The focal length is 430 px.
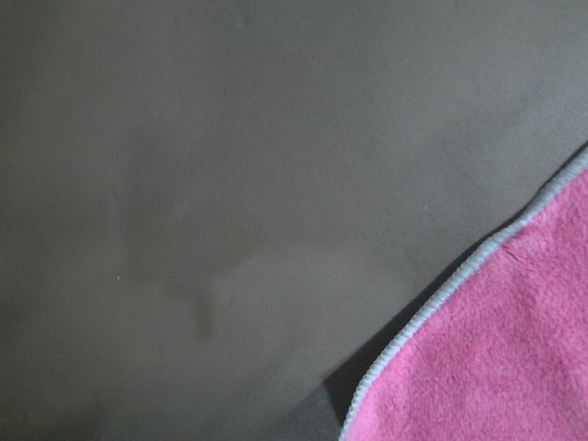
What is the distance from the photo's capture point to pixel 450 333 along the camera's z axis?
0.190 m

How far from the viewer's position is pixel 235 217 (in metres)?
0.193

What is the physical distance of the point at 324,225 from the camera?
0.629ft

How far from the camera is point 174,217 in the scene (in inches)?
7.63

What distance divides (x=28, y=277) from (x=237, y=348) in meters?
0.103

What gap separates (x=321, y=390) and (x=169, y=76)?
0.157 meters

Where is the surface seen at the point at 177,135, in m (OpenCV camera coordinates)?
(-0.052, -0.039, 0.191)

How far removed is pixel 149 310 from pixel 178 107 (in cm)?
9.3

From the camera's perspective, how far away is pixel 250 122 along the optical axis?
0.623 feet

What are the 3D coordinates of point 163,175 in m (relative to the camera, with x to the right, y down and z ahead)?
(-0.059, -0.022, 0.193)

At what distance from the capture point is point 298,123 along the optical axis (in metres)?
0.189

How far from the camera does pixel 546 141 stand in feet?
0.610

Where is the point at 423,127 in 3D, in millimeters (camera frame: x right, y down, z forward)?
(56, -42, 187)

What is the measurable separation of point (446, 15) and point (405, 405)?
0.173 meters

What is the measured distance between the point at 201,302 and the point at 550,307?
0.155 meters

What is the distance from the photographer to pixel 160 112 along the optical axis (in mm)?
191

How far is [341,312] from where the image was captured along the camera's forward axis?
0.636 feet

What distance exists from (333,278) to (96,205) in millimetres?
113
